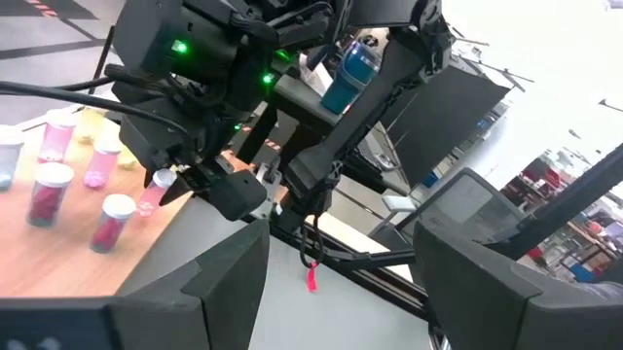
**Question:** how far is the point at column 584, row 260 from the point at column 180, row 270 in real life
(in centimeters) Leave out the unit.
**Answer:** 623.6

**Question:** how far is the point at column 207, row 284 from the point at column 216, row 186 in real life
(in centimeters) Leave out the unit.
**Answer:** 25.2

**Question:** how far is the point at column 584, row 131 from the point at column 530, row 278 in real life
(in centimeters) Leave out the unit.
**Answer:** 533.8

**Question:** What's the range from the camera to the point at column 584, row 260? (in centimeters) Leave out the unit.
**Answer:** 464.7

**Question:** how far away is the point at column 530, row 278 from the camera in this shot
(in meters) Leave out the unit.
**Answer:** 0.065

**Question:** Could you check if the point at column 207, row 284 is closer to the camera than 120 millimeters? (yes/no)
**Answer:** Yes

